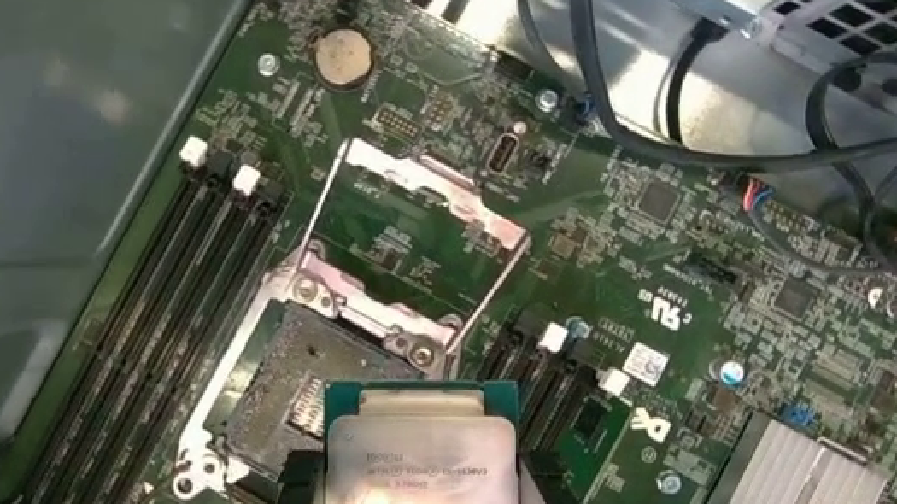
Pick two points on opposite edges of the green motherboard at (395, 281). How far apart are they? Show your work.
Actual size ≈ 27.8 cm
Endpoints: (110, 266), (893, 309)
Size in pixels = √((893 − 110)² + (309 − 266)²) = 784 px
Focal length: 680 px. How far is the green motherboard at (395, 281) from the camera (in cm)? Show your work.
Distance = focal length × actual size ÷ size in pixels = 680 × 27.8 ÷ 784 = 24.1 cm
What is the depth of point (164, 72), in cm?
21.6
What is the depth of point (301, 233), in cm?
24.2
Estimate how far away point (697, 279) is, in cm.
23.8
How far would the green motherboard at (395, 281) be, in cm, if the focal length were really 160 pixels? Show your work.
Distance = focal length × actual size ÷ size in pixels = 160 × 27.8 ÷ 784 = 5.7 cm
